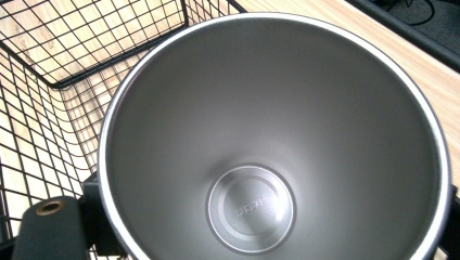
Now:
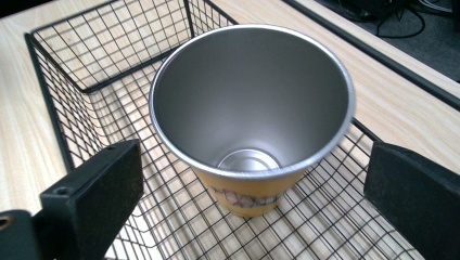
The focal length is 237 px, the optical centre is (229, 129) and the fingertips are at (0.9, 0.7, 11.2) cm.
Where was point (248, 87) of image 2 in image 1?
[257, 96]
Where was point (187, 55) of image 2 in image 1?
[170, 55]
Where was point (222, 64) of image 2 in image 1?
[222, 69]
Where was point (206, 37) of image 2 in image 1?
[199, 31]
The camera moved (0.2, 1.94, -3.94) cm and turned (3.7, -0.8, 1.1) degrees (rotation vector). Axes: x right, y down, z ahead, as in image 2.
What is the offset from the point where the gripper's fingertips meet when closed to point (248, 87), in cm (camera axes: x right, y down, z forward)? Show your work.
In image 1: (257, 96)
Lens distortion: small
With the camera's turn undone = (257, 96) rotated by (-3.7, 0.8, -1.1) degrees = (260, 111)
Shift in y = 111 - 87 = 24 px
Pixels from centre = 111 - 129 = -18 px
Depth = (focal length * move down - pixels from centre * move ahead) / shift = (237 * 1.94 - (-18) * (-3.94)) / 24 = (459.78 - 70.92) / 24 = 388.86 / 24 = 16.2 cm
Right of the camera = (x - centre x) * depth / focal length = (248 - 229) * 16.2 / 237 = 1.3 cm
Down from the camera = (y - centre y) * depth / focal length = (87 - 129) * 16.2 / 237 = -2.9 cm
From the fingertips = (right, down, depth) - fingertips = (1.3, -2.9, 16.2) - (0.9, 0.7, 11.2) = (0.4, -3.6, 5.0) cm
Between the fingers? no
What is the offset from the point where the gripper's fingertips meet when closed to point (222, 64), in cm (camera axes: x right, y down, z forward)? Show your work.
In image 1: (222, 69)
Lens distortion: small
With the camera's turn undone = (222, 69) rotated by (-3.7, 0.8, -1.1) degrees = (224, 85)
Shift in y = 85 - 64 = 21 px
Pixels from centre = 85 - 129 = -44 px
Depth = (focal length * move down - pixels from centre * move ahead) / shift = (237 * 1.94 - (-44) * (-3.94)) / 21 = (459.78 - 173.36) / 21 = 286.42 / 21 = 13.6 cm
Right of the camera = (x - centre x) * depth / focal length = (222 - 229) * 13.6 / 237 = -0.4 cm
Down from the camera = (y - centre y) * depth / focal length = (64 - 129) * 13.6 / 237 = -3.7 cm
From the fingertips = (right, down, depth) - fingertips = (-0.4, -3.7, 13.6) - (0.9, 0.7, 11.2) = (-1.3, -4.4, 2.4) cm
Between the fingers? no
